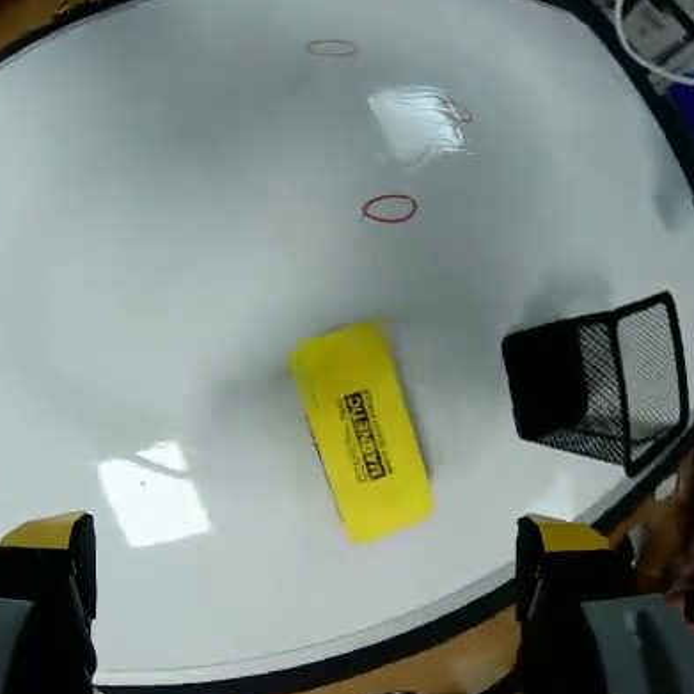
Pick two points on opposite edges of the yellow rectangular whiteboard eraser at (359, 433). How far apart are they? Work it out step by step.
True span ≈ 4.8 cm
Edge pixels: (318, 447), (409, 418)
Apparent span = √((409 - 318)² + (447 - 418)²) = 96 px
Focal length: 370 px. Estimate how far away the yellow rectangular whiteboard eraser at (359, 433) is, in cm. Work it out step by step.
Depth = focal length · true span / apparent span = 370 · 4.8 / 96 = 18.5 cm
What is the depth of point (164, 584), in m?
0.191
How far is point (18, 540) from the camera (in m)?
0.062
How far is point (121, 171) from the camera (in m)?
0.201
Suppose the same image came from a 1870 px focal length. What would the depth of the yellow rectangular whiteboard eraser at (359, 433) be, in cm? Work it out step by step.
Depth = focal length · true span / apparent span = 1870 · 4.8 / 96 = 93.5 cm
